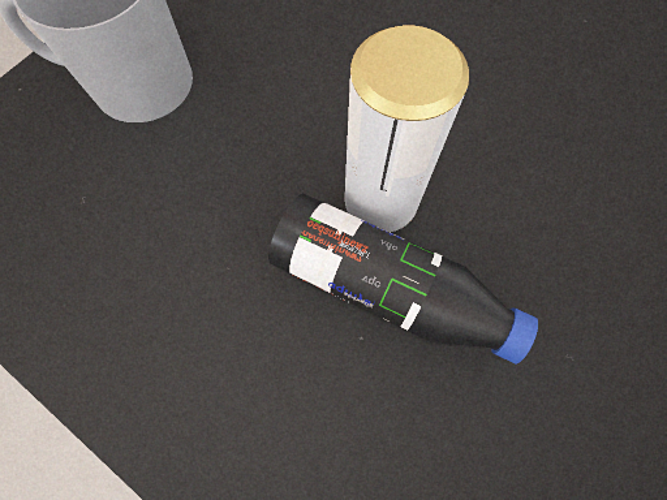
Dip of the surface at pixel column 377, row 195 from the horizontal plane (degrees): 90
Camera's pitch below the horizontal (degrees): 70
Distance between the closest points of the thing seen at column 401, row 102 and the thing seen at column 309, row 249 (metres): 0.006
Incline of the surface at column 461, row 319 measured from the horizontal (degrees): 36
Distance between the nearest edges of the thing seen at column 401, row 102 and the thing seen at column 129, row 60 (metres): 0.151
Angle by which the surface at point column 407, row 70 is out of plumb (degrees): 90
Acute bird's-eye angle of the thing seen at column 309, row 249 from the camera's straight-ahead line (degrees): 63
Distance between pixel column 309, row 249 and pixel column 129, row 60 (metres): 0.177
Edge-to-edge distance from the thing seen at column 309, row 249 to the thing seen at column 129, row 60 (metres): 0.143
